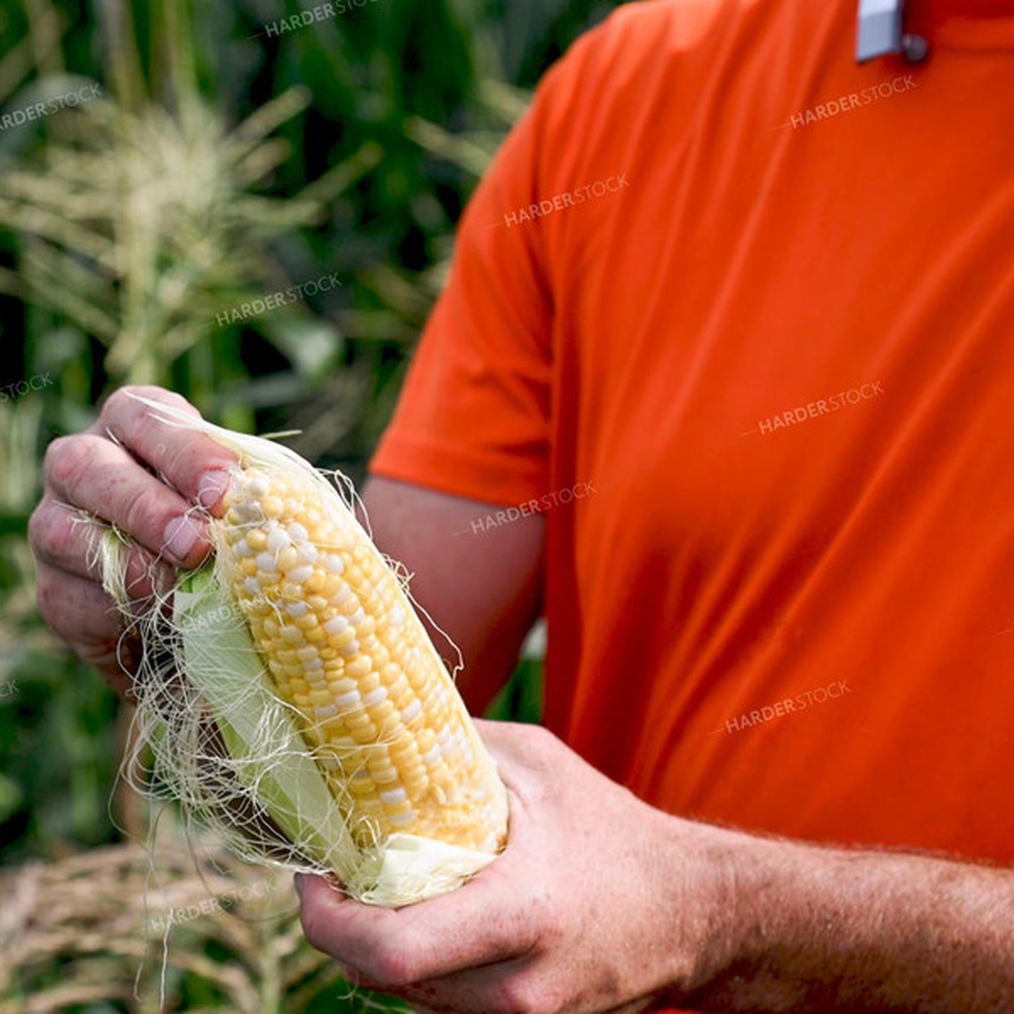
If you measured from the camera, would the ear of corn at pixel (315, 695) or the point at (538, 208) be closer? The ear of corn at pixel (315, 695)
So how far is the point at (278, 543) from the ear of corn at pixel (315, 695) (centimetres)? 5.5 centimetres
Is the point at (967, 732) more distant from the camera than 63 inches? Nope
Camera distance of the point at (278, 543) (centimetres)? 56.6 centimetres
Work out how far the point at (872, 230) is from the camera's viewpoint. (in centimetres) 69.6 centimetres
